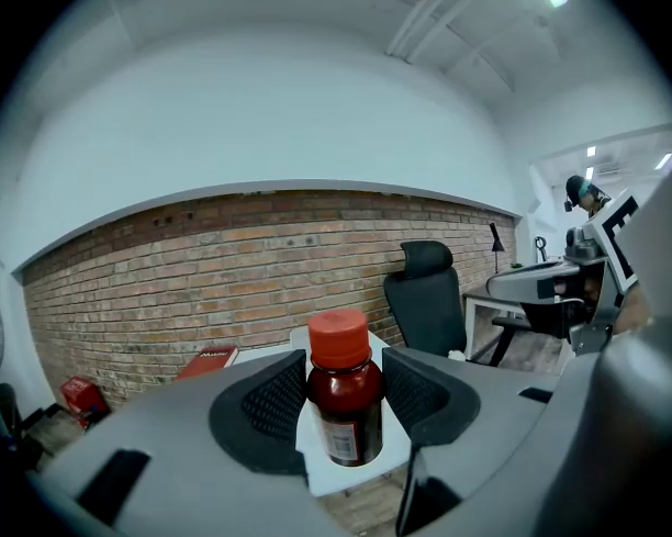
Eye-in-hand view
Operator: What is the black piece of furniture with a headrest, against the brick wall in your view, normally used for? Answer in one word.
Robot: Sitting
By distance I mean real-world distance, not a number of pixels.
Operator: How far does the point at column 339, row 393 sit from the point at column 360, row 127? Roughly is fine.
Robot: Around 90 centimetres.
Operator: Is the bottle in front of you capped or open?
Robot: The bottle is capped.
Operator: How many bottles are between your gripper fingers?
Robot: There is one bottle between my gripper fingers.
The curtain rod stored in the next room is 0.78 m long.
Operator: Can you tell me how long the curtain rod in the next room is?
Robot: The curtain rod is 0.78 m long.
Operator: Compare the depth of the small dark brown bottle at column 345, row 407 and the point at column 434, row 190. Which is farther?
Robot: It's the point at column 434, row 190.
